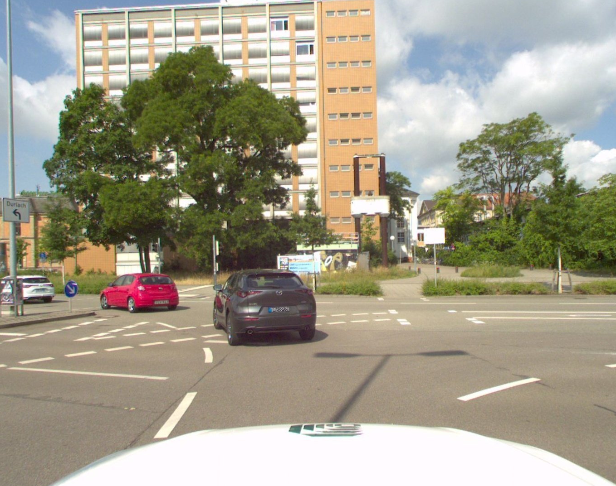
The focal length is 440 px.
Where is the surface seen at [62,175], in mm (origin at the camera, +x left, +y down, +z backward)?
(19912, -5342, -36488)

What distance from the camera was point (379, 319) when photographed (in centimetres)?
1267

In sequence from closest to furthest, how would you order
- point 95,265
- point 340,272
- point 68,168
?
point 340,272
point 68,168
point 95,265

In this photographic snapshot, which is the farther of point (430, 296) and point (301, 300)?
point (430, 296)

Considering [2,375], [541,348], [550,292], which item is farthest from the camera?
[550,292]

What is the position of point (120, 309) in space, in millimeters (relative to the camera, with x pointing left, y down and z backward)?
(7726, 2730, -18283)

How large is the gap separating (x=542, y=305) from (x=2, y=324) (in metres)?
17.4

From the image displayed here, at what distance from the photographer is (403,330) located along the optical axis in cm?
1010

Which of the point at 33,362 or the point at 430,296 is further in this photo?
the point at 430,296

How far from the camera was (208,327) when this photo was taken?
11641mm

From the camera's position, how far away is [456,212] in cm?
5587

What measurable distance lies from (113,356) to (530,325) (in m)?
9.33

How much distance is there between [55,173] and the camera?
37034 millimetres

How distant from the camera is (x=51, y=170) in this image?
35444 millimetres

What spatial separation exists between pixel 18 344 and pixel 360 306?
36.5ft

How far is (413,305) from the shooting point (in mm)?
17227

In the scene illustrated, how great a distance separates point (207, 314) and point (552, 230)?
1551 cm

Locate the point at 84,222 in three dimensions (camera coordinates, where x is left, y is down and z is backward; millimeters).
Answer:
(17791, -1546, -35580)

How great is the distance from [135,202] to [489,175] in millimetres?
41026

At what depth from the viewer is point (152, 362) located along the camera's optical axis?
24.2 ft

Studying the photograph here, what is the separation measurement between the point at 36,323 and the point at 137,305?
3.18 meters

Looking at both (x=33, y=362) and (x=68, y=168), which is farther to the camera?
(x=68, y=168)

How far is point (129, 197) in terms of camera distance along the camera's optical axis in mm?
32089
